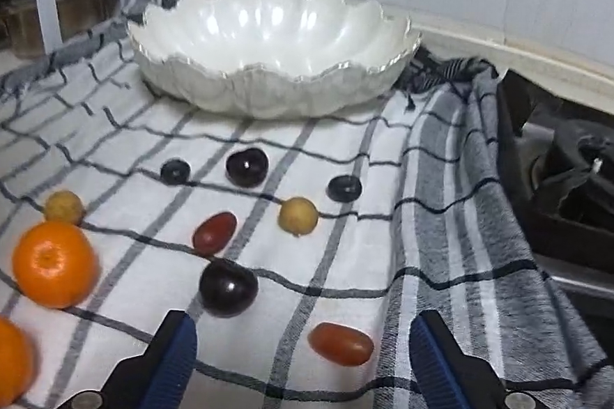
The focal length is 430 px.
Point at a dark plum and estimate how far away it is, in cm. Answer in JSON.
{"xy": [228, 290], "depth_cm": 20.3}
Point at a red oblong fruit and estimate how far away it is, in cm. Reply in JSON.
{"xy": [342, 344], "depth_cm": 19.2}
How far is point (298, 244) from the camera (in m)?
0.25
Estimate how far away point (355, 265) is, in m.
0.24
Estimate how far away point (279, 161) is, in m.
0.32
